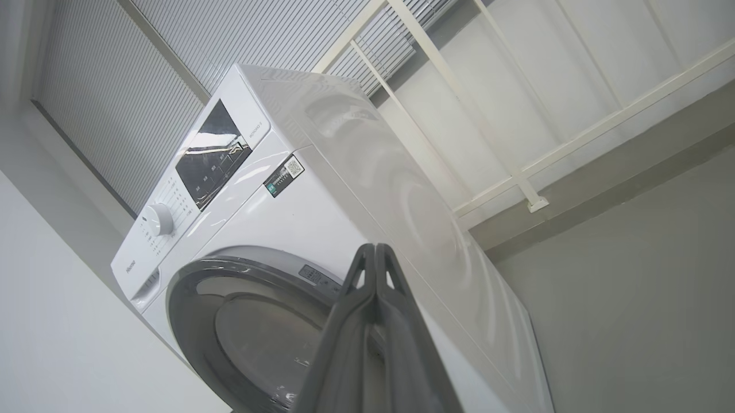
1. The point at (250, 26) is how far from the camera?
That's 77.6 centimeters.
